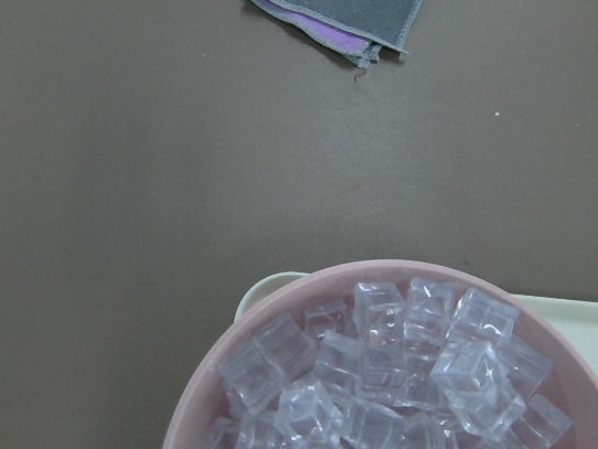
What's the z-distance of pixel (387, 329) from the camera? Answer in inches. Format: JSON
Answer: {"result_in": 9.5}
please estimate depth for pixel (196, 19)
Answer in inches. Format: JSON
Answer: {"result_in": 15.5}
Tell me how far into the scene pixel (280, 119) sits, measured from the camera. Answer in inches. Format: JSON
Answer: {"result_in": 14.6}
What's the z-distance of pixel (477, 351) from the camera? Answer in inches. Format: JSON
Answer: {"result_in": 8.9}
